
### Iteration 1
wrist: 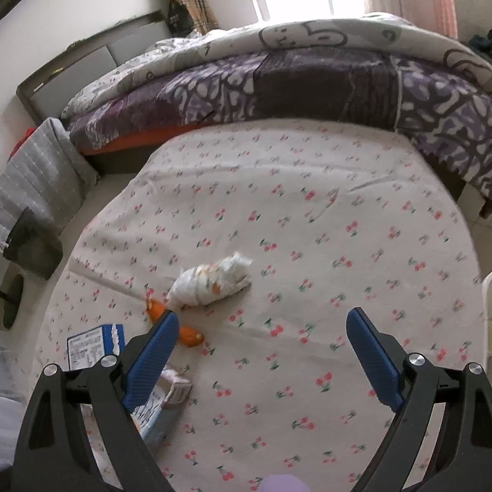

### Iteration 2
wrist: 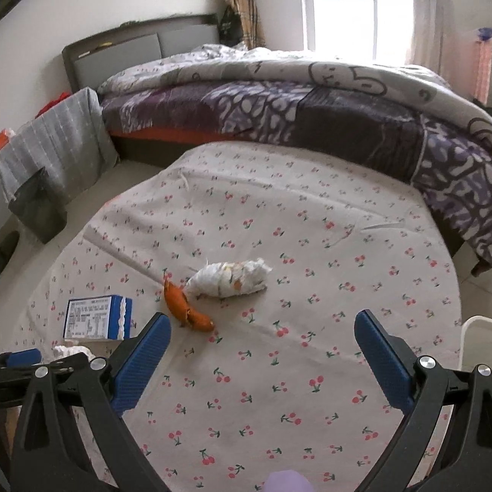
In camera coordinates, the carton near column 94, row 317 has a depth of 22 cm.
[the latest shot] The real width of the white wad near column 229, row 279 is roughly 4 cm.
